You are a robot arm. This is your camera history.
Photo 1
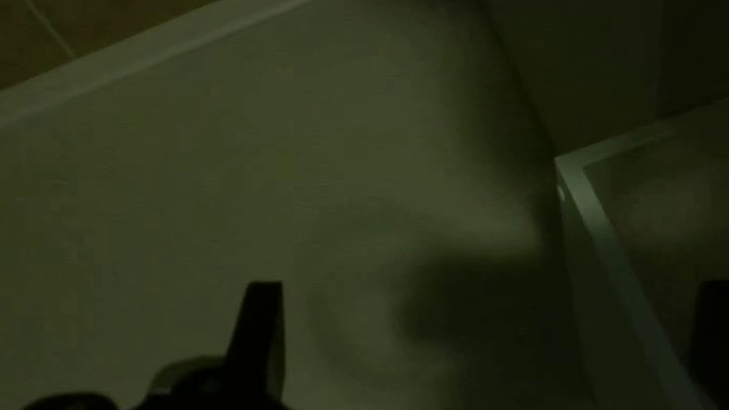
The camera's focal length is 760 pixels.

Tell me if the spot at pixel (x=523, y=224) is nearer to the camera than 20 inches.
no
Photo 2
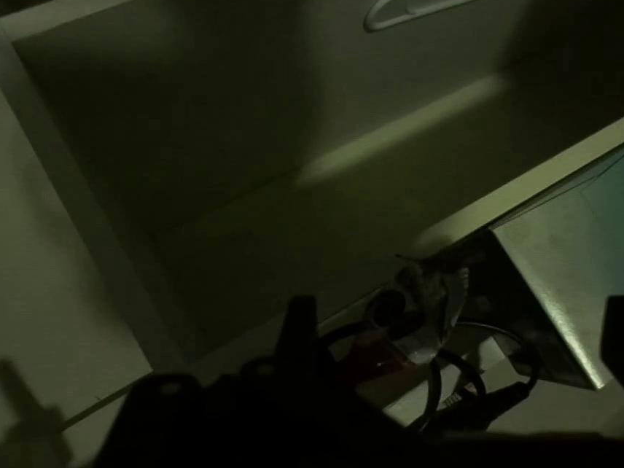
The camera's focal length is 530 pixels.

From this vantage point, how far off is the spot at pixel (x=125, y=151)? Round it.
about 17 inches
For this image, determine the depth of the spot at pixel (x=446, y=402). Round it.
about 15 inches
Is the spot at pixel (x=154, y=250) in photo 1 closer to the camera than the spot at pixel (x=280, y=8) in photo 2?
no
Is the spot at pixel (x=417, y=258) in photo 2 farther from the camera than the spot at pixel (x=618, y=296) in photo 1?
no
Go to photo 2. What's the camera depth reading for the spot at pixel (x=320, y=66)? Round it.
about 18 inches
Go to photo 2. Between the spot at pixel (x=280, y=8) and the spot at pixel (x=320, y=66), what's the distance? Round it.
about 4 inches
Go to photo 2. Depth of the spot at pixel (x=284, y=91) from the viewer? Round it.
about 18 inches
